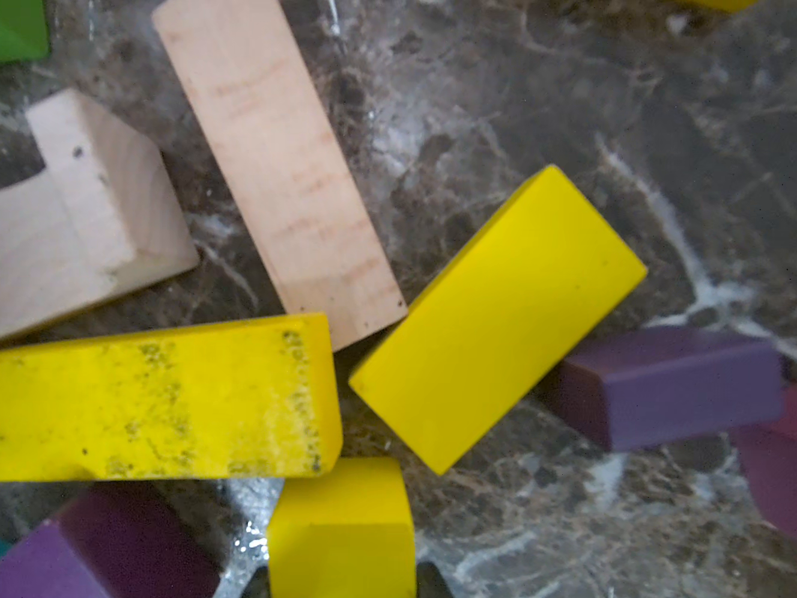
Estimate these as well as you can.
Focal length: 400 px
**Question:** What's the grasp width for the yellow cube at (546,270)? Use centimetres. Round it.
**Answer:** 3 cm

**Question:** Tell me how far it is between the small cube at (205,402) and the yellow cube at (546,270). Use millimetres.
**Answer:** 75 mm

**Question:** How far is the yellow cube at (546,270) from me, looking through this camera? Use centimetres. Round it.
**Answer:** 8 cm

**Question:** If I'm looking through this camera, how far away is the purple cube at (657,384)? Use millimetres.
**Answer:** 73 mm

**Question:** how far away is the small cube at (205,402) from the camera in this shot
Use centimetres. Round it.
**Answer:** 8 cm

